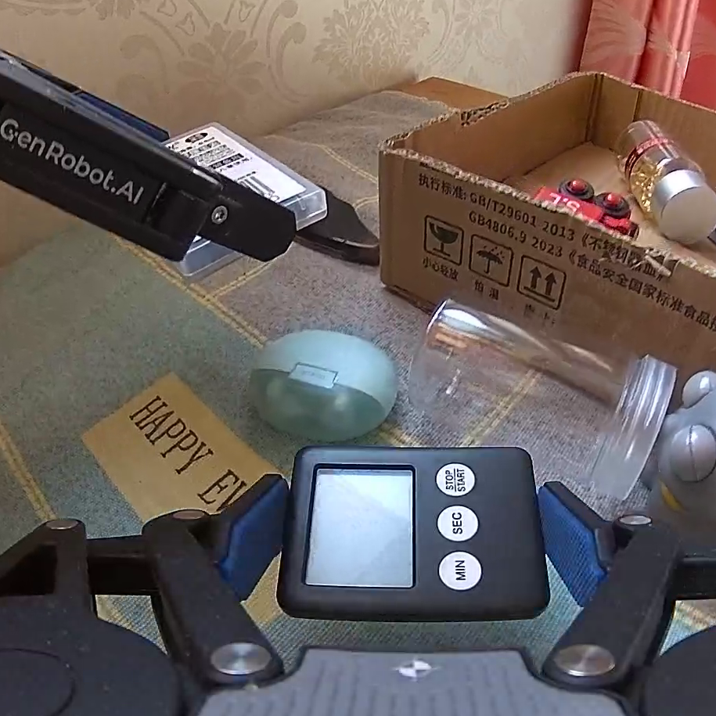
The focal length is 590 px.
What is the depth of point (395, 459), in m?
0.134
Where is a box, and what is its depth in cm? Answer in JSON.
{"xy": [462, 177], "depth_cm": 22.9}
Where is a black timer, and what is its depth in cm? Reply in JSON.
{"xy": [392, 534], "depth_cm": 12.2}
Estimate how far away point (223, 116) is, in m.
0.411
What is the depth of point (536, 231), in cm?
22.1
